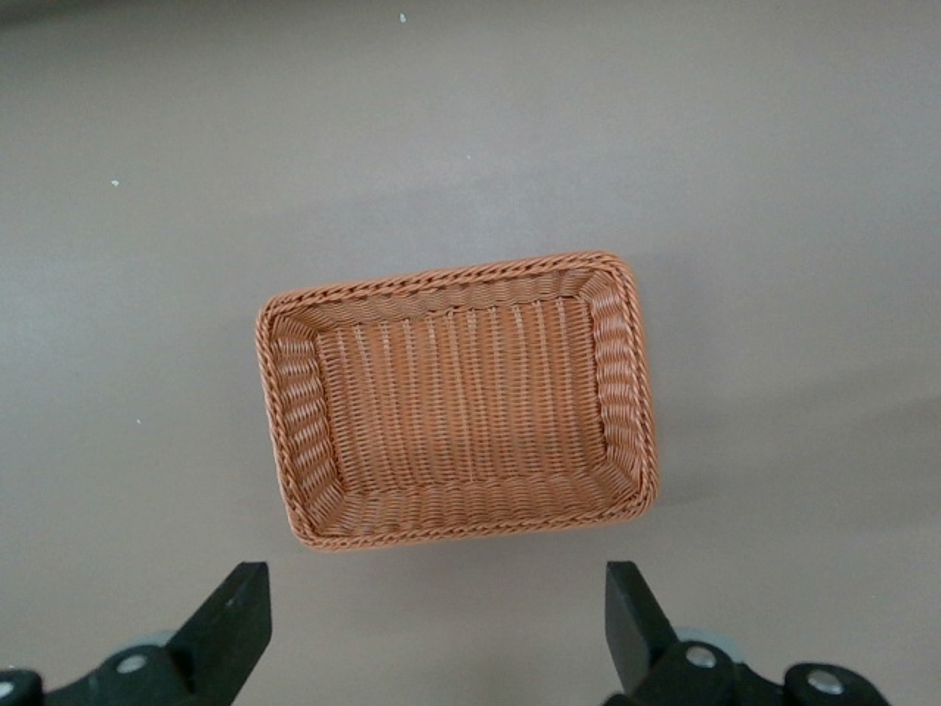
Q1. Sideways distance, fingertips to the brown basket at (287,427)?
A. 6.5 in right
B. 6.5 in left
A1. B

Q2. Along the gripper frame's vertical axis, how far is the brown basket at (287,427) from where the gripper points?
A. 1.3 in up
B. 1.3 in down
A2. B

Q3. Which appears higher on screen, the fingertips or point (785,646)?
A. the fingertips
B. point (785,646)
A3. A

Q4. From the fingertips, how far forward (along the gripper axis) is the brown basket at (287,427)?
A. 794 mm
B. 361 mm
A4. B

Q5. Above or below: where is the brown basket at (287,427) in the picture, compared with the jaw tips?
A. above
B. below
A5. A

